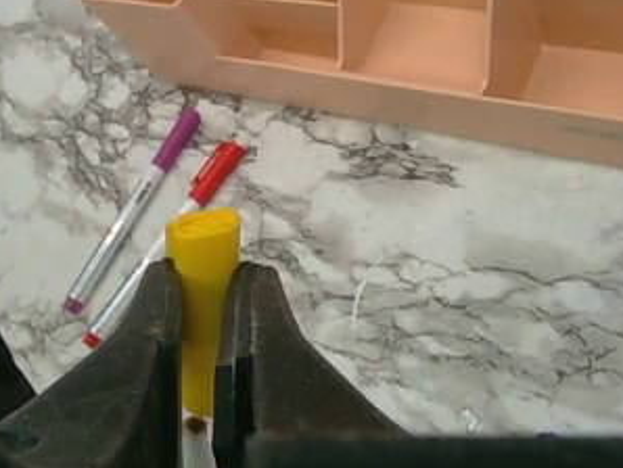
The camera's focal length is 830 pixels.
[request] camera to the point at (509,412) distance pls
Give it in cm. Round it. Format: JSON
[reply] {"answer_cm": 36}
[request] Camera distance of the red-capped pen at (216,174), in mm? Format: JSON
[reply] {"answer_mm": 470}
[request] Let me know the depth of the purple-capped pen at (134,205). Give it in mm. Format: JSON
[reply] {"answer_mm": 486}
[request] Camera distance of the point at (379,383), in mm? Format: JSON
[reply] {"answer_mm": 385}
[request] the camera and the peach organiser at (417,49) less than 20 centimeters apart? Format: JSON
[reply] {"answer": false}
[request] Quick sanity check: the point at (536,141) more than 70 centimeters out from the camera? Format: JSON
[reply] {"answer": false}
